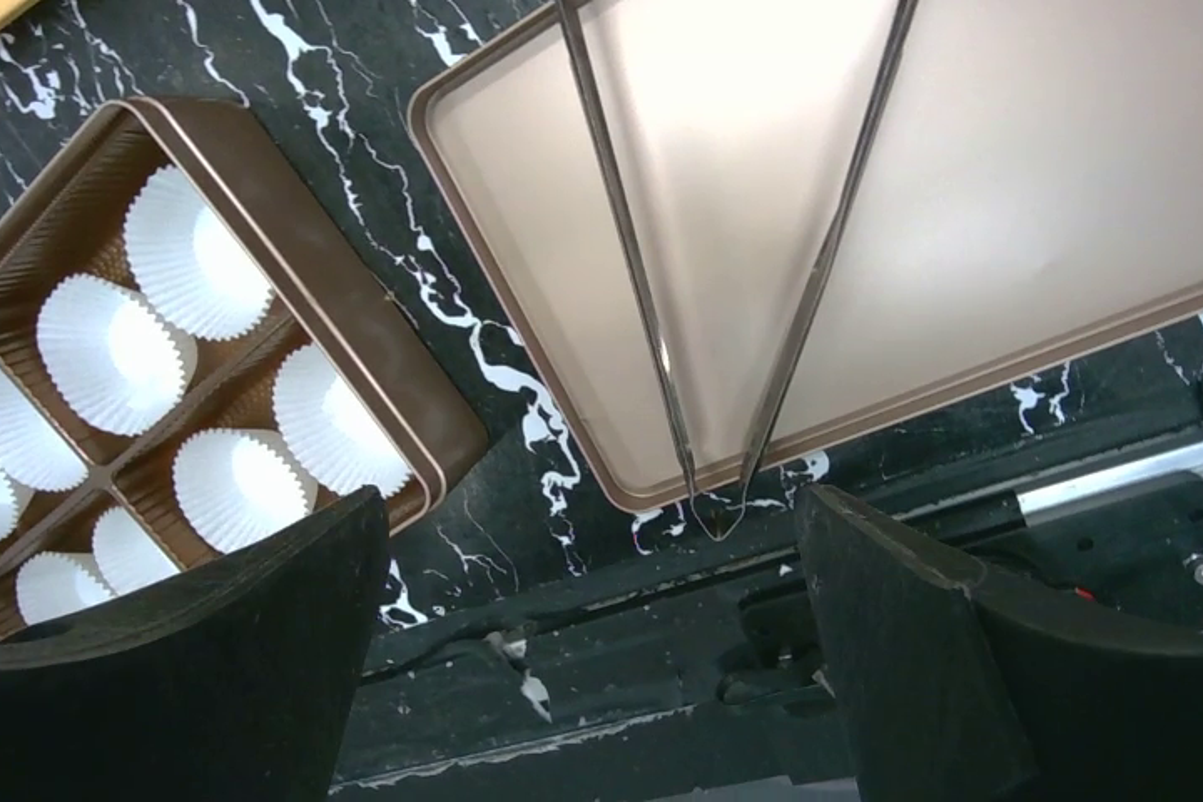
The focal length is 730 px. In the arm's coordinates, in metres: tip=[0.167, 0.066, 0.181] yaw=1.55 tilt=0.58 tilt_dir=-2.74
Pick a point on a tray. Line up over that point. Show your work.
Tray: at (1088, 179)
Spot straight below the gripper: (700, 319)
Error right in the picture ≈ 0.136 m
Error up in the picture ≈ 0.058 m
Picture right, in the arm's axes = (cos(yaw), sin(yaw)) = (cos(1.55), sin(1.55)) = (0.021, 1.000)
Picture up, in the arm's axes = (-sin(yaw), cos(yaw)) = (-1.000, 0.021)
Move = error right · picture right + error up · picture up = 0.136 · (0.021, 1.000) + 0.058 · (-1.000, 0.021) = (-0.055, 0.137) m
Target = tip + move = (0.167, 0.066) + (-0.055, 0.137) = (0.112, 0.203) m
Length of the move = √((-0.055)² + 0.137²) = 0.148 m
Lined up before moving (within 0.02 m)? 0.148 ≥ 0.02, so no
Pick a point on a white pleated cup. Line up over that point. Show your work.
White pleated cup: at (117, 358)
Spot straight below the gripper: (700, 319)
Error right in the picture ≈ -0.273 m
Error up in the picture ≈ -0.025 m
Picture right, in the arm's axes = (cos(yaw), sin(yaw)) = (cos(1.55), sin(1.55)) = (0.021, 1.000)
Picture up, in the arm's axes = (-sin(yaw), cos(yaw)) = (-1.000, 0.021)
Move = error right · picture right + error up · picture up = -0.273 · (0.021, 1.000) + (-0.025) · (-1.000, 0.021) = (0.019, -0.274) m
Target = tip + move = (0.167, 0.066) + (0.019, -0.274) = (0.186, -0.208) m
Length of the move = √(0.019² + (-0.274)²) = 0.275 m
Lined up before moving (within 0.02 m)? 0.275 ≥ 0.02, so no
